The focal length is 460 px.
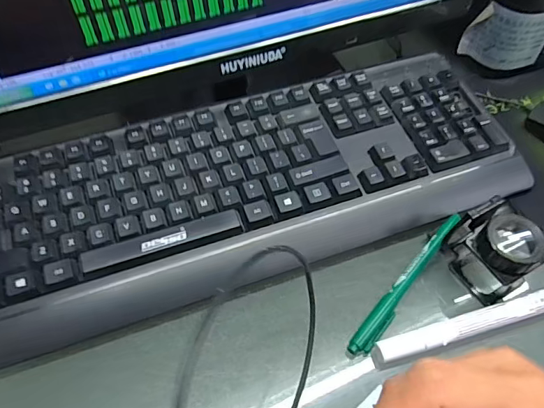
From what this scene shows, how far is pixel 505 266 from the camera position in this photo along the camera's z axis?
0.994ft

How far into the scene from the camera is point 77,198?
13.26 inches

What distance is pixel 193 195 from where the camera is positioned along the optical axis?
34.3 centimetres

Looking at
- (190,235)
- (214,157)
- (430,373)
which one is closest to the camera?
(430,373)

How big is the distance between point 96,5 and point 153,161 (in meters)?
0.114

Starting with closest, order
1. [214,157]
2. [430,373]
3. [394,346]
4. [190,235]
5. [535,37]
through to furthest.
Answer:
[430,373]
[394,346]
[190,235]
[214,157]
[535,37]

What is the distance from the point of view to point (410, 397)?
0.170 m

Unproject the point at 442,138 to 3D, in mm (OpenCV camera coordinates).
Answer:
(143, -55, 384)

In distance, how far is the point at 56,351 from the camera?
30.4 cm

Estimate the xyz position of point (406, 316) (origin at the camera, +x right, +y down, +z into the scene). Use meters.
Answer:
(0.094, 0.079, 0.323)

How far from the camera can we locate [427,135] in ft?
1.257

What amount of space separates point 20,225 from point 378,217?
0.860ft

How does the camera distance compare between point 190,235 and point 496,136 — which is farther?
point 496,136

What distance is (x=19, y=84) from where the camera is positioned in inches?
12.74

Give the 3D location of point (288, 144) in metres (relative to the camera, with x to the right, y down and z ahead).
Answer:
(0.014, -0.048, 0.371)

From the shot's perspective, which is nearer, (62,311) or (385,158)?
(62,311)

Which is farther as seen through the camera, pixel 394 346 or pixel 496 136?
pixel 496 136

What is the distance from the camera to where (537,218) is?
1.224 feet

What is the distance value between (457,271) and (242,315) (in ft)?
0.534

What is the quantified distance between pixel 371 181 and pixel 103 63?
0.725ft

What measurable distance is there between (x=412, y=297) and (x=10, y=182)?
30.9cm

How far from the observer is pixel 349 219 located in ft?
1.147

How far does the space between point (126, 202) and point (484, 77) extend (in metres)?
0.376
